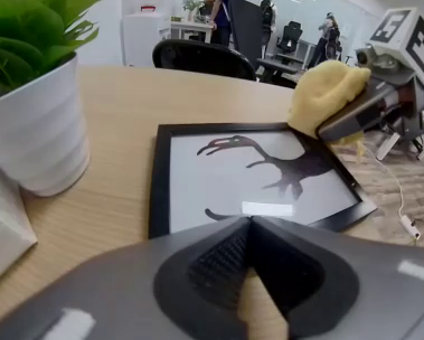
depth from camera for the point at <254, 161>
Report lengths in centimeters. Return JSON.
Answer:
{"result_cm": 16.4}
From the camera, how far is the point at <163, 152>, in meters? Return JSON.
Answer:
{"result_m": 0.158}
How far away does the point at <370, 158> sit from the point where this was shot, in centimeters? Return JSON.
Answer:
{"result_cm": 121.6}
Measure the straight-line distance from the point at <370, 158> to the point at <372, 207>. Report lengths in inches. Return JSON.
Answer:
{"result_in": 69.3}
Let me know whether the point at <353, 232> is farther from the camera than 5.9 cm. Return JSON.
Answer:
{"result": true}
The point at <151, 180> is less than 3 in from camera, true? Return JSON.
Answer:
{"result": false}
